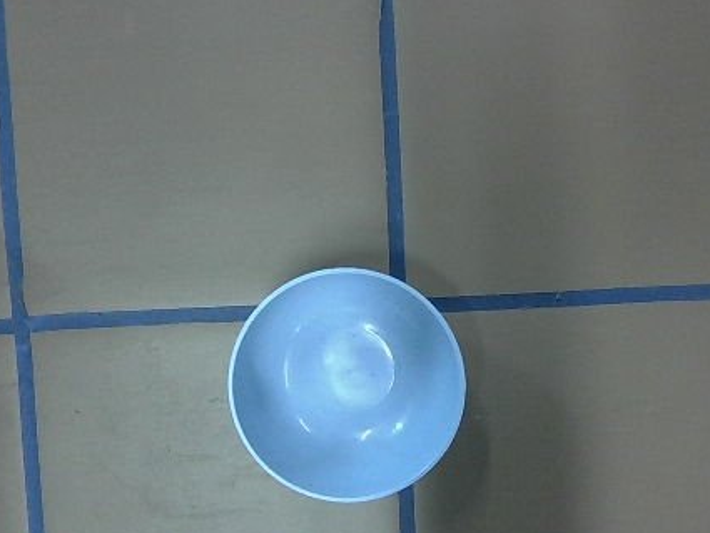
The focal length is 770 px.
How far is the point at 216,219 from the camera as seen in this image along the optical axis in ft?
1.687

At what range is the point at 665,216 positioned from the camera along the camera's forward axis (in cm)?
49.9

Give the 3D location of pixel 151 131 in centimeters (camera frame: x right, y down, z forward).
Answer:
(-13.3, -8.8, 51.4)

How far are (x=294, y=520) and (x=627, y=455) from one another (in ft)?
0.740

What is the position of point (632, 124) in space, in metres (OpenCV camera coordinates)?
(0.181, -0.093, 0.499)

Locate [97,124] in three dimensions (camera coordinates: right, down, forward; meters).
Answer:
(-0.168, -0.093, 0.515)

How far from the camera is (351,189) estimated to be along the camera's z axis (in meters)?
0.510

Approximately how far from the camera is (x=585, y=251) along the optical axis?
0.502 m

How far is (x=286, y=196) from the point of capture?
0.512 m

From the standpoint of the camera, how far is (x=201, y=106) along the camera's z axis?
51.2 centimetres

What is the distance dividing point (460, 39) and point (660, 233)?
7.16 inches

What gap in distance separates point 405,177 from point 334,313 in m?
0.100

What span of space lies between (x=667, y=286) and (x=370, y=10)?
26.5cm

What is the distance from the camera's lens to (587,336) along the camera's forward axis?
50.3 cm

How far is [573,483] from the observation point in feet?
1.653

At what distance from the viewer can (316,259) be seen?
513mm

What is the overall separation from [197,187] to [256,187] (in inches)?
1.51
